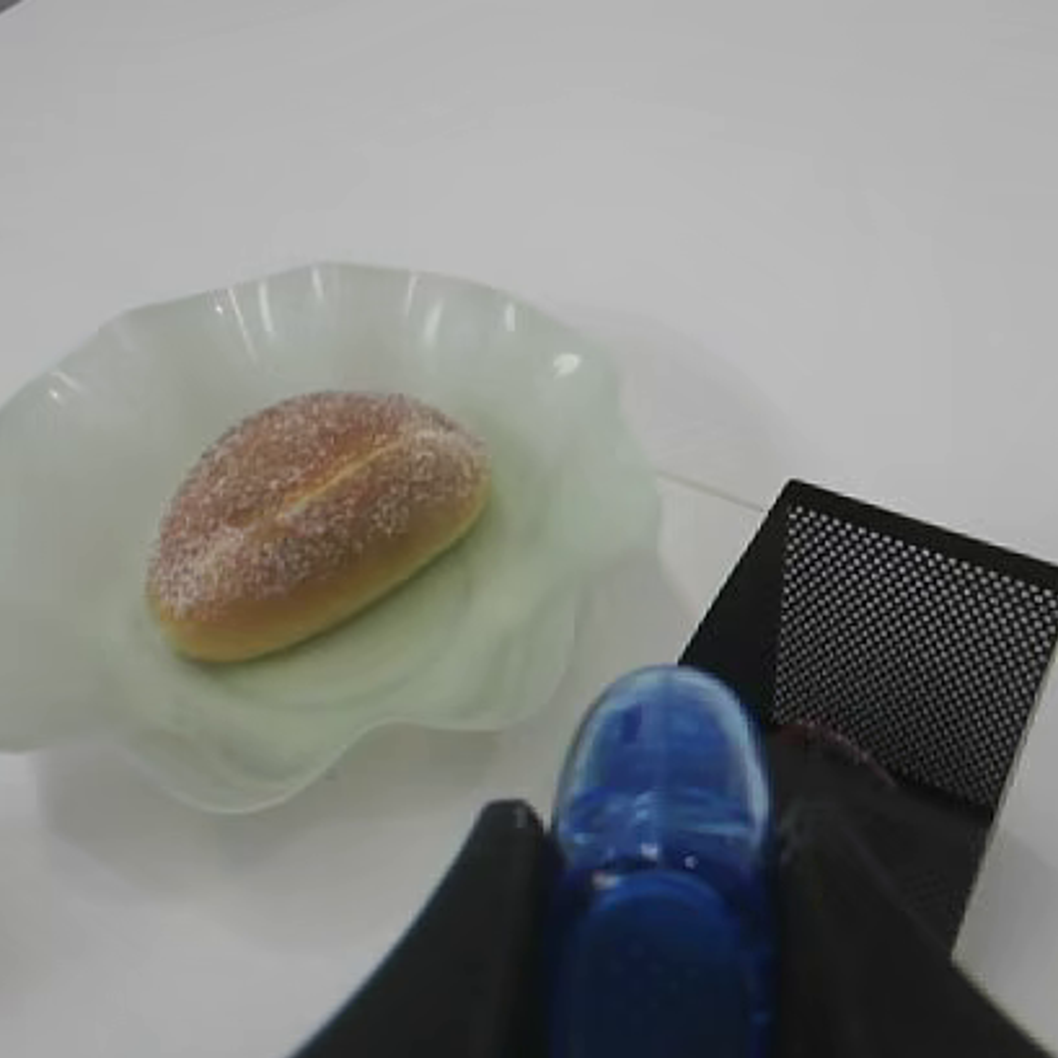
The span of the bread from edge to edge is 0.068 m.
Looking through the camera, the plate is about 0.395 m away.
Measured from the camera, the closer of the blue pencil sharpener and the bread is the blue pencil sharpener.
The overall length of the bread works out to 0.108 m.
